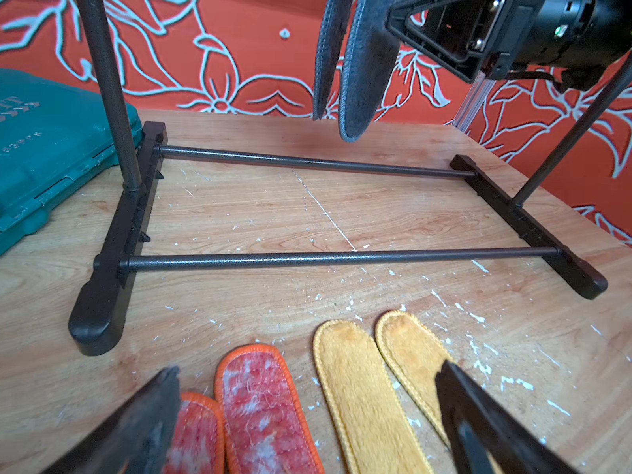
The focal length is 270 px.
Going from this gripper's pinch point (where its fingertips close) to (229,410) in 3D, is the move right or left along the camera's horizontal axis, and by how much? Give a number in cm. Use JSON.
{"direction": "left", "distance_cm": 5.4}

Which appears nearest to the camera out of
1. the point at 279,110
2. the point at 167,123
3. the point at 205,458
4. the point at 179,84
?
the point at 205,458

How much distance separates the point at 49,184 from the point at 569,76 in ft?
1.49

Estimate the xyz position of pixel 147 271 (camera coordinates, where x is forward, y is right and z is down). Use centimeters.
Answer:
(23.9, -15.7, 3.0)

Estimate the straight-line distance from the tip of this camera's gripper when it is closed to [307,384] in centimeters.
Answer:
13.3

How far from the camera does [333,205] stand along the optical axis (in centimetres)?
38.2

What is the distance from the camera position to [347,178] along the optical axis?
445mm

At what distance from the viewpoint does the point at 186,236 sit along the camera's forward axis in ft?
0.91

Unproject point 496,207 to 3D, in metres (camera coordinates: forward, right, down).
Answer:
(0.488, 0.315, -0.049)

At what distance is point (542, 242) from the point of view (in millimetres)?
425

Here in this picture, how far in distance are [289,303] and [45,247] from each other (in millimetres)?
230

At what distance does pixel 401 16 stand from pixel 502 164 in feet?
1.90

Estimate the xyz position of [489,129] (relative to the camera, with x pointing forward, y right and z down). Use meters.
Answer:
(0.786, 0.491, -0.289)

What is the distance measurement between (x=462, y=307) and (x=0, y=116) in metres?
0.53

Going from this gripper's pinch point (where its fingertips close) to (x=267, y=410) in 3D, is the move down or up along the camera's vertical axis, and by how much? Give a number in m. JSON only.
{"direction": "down", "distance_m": 0.067}

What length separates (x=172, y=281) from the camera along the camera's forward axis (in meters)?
0.24

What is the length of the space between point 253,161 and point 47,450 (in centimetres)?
33.9

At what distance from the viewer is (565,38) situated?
180 millimetres

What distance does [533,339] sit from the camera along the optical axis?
0.31 metres

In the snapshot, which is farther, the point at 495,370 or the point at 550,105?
the point at 550,105

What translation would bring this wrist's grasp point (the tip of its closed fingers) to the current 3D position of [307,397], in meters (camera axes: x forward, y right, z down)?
(0.112, -0.001, 0.068)

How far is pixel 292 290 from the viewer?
10.57 inches

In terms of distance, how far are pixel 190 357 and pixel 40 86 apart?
367mm

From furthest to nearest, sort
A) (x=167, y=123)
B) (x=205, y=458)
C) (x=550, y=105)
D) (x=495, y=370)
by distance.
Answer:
(x=550, y=105), (x=167, y=123), (x=495, y=370), (x=205, y=458)

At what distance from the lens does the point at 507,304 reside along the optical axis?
333mm

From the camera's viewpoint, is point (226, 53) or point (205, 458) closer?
point (205, 458)

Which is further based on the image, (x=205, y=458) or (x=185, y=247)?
(x=185, y=247)
